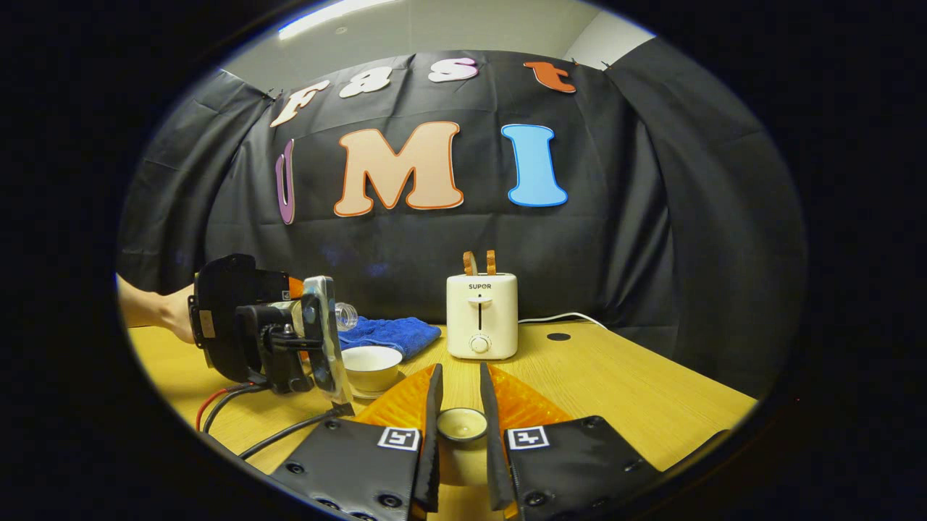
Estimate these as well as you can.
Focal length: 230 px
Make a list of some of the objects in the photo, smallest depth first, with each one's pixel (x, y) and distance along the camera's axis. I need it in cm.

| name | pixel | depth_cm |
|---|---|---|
| white bowl | [460, 424] | 9.1 |
| white bowl | [370, 368] | 24.4 |
| white toaster | [481, 309] | 37.8 |
| blue towel | [409, 336] | 42.1 |
| colorful letter cutout | [426, 153] | 57.8 |

